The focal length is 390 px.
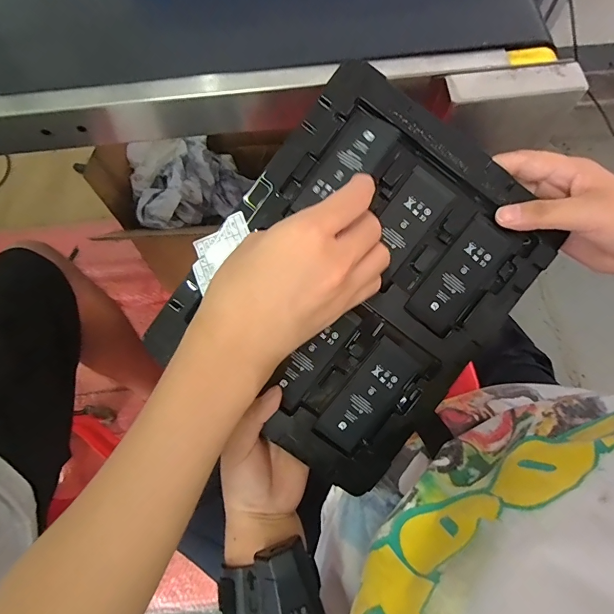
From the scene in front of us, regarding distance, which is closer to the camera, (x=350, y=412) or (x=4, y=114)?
(x=350, y=412)

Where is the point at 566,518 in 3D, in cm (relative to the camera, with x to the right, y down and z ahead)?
(11.6, 9.5, 17.4)

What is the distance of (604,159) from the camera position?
4.388 ft

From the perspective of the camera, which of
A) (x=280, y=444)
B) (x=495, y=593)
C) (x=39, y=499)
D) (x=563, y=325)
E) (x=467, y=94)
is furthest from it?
(x=563, y=325)

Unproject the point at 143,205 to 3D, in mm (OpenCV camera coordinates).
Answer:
(-332, -207, 791)

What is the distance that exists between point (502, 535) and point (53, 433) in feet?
1.838

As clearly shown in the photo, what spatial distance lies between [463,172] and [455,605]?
0.269m

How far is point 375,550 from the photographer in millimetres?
228

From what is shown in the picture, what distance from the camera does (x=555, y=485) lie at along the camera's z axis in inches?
7.87

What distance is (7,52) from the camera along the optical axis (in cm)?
58.1

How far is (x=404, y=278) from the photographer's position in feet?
0.997

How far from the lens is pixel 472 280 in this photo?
0.308 metres

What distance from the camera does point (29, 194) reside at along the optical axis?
52.42 inches

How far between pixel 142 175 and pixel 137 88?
555mm

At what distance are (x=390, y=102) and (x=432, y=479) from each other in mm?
276

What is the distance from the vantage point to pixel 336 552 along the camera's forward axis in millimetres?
334

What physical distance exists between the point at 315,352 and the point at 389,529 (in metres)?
0.130

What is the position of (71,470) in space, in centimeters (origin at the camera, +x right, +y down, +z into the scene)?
(-57.5, 39.8, 94.9)

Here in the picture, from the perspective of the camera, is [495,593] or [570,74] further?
[570,74]

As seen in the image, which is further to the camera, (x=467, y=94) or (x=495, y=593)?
(x=467, y=94)

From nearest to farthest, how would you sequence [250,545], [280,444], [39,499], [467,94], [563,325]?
[250,545] < [280,444] < [467,94] < [39,499] < [563,325]

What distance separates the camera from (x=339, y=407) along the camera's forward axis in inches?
12.35

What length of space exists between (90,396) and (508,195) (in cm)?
109.5
